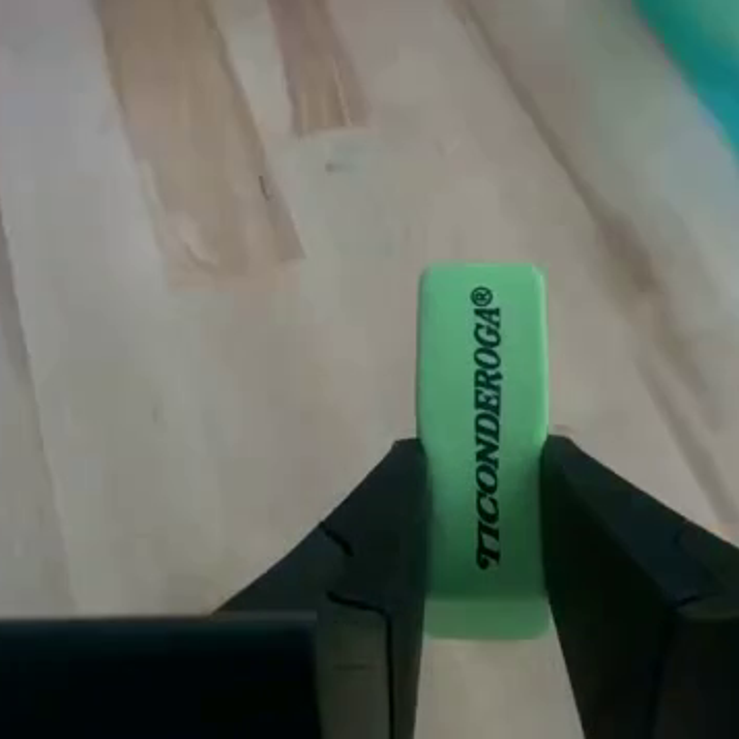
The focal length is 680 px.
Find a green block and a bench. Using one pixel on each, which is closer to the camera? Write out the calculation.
Green block: at (483, 417), depth ≈ 10.5 cm
Bench: at (21, 305), depth ≈ 20.4 cm
Comparison: 10.5 < 20.4
Closer to the camera: green block
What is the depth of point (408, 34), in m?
0.266
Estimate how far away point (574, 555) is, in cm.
9.1
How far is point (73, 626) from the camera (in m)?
0.036
